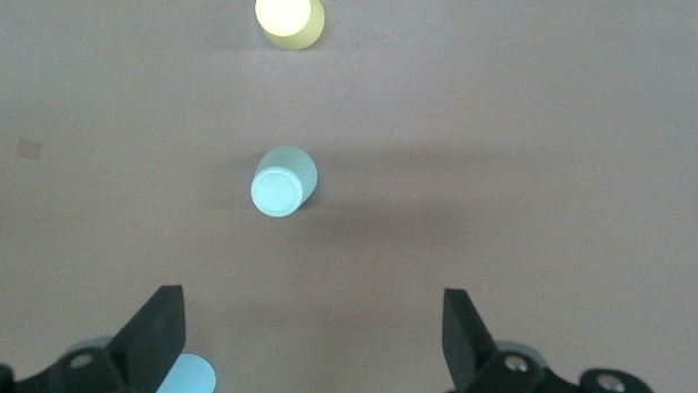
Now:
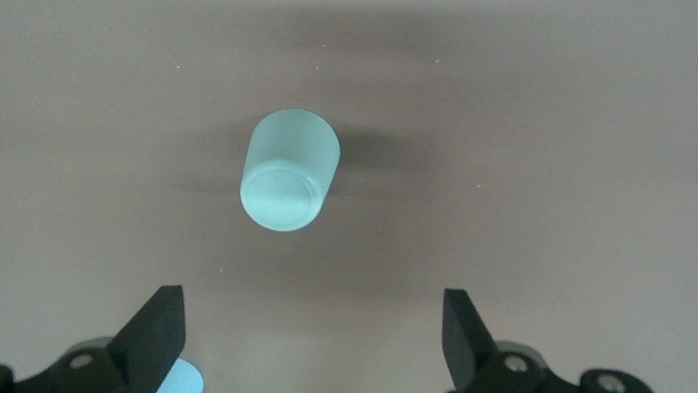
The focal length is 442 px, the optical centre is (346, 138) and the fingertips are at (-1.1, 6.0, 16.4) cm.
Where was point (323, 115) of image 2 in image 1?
[308, 151]
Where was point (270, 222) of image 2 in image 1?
[269, 210]
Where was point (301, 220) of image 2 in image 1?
[290, 207]
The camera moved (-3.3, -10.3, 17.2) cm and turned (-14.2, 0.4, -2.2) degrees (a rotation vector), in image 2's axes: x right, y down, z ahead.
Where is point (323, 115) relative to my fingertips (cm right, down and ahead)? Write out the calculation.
Match in image 1: (308, 151)
Lens distortion: small
With the camera's turn undone = (308, 151) rotated by (14.2, -0.4, 2.2) degrees = (306, 38)
Shift in y = 38 - 115 = -77 px
Pixels from centre = 38 - 138 = -100 px
Depth = (focal length × move down - pixels from centre × move ahead) / shift = (442 × (-10.3) - (-100) × 17.2) / (-77) = (-4552.6 - (-1720)) / (-77) = -2832.6 / (-77) = 36.8 cm
Right of the camera = (x - centre x) × depth / focal length = (323 - 346) × 36.8 / 442 = -1.9 cm
Down from the camera = (y - centre y) × depth / focal length = (115 - 138) × 36.8 / 442 = -1.9 cm
Offset = (right, down, depth) - fingertips = (-1.9, -1.9, 36.8) - (-1.1, 6.0, 16.4) = (-0.8, -7.9, 20.4) cm
If I closed now, would that point be between the fingertips? no
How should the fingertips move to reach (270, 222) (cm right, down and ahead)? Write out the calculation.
Match in image 1: (269, 210)
Lens distortion: small
With the camera's turn undone = (269, 210) rotated by (14.2, -0.4, 2.2) degrees = (266, 97)
Shift in y = 97 - 222 = -125 px
Pixels from centre = 97 - 138 = -41 px
Depth = (focal length × move down - pixels from centre × move ahead) / shift = (442 × (-10.3) - (-41) × 17.2) / (-125) = (-4552.6 - (-705.2)) / (-125) = -3847.4 / (-125) = 30.8 cm
Right of the camera = (x - centre x) × depth / focal length = (270 - 346) × 30.8 / 442 = -5.3 cm
Down from the camera = (y - centre y) × depth / focal length = (222 - 138) × 30.8 / 442 = 5.9 cm
Offset = (right, down, depth) - fingertips = (-5.3, 5.9, 30.8) - (-1.1, 6.0, 16.4) = (-4.2, -0.1, 14.4) cm
If I closed now, would that point be between the fingertips? no
